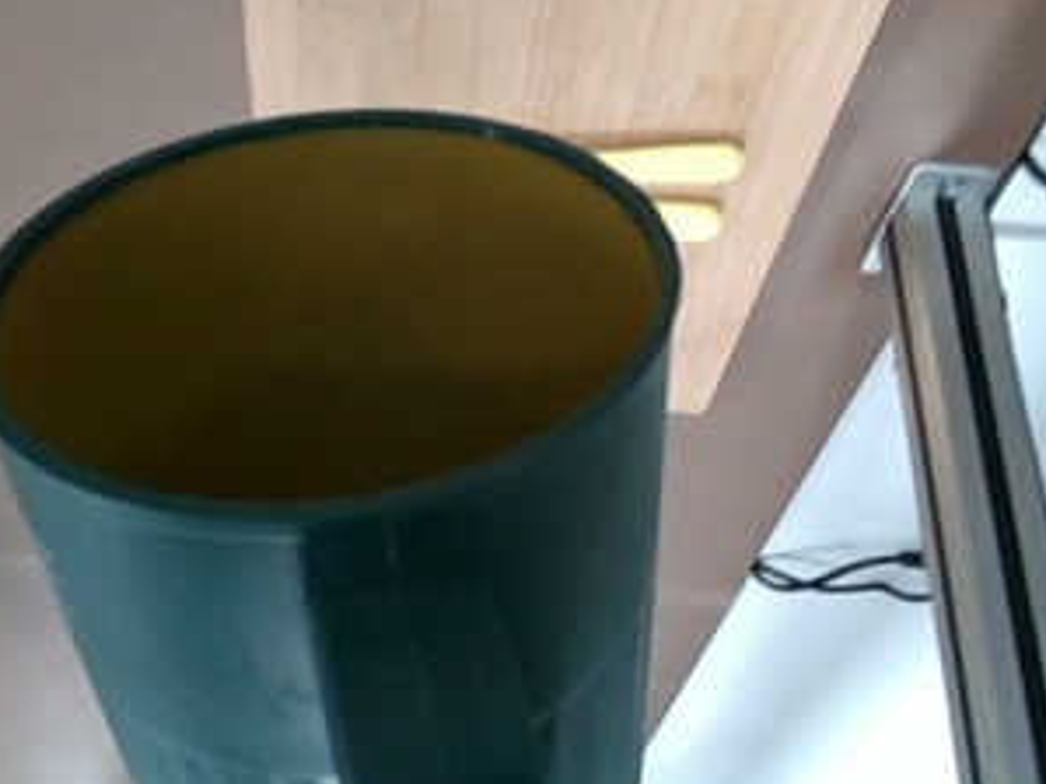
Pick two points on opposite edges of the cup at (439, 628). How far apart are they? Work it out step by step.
Physical size ≈ 7.2 cm
Edge pixels: (60, 598), (650, 646)
Size in the image = √((650 - 60)² + (646 - 598)²) = 592 px
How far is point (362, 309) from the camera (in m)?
0.20
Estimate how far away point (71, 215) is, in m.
0.18
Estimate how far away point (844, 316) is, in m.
0.71
